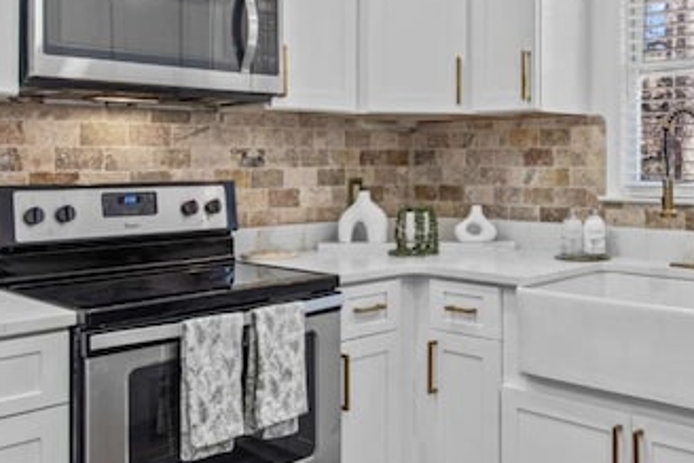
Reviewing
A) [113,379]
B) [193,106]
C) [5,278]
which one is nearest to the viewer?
[113,379]

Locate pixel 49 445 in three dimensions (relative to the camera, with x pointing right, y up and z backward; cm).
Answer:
(-67, -49, -197)

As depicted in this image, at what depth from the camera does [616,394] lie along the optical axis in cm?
221

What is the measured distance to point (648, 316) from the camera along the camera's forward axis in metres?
2.09

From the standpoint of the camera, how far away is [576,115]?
9.72 feet

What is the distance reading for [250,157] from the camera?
3.07m

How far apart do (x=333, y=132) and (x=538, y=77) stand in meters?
0.94

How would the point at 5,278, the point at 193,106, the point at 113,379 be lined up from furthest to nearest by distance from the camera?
the point at 193,106 → the point at 5,278 → the point at 113,379

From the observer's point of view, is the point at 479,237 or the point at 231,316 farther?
the point at 479,237

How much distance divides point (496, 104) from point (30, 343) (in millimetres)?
1755

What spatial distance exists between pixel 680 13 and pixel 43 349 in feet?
7.53

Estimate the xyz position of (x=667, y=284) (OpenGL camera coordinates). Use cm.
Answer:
(109, -18, -261)

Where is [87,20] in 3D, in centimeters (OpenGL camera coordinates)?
(-69, 57, -225)

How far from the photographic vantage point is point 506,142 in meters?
3.27

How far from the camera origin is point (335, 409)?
248cm

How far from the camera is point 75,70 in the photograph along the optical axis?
2.22 m

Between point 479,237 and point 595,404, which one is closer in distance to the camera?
point 595,404

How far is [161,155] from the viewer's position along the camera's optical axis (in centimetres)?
282

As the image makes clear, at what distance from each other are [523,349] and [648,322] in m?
0.45

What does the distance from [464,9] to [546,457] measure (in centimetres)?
166

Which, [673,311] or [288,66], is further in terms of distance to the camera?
[288,66]

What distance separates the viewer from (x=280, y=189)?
317cm

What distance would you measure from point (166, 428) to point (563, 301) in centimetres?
114
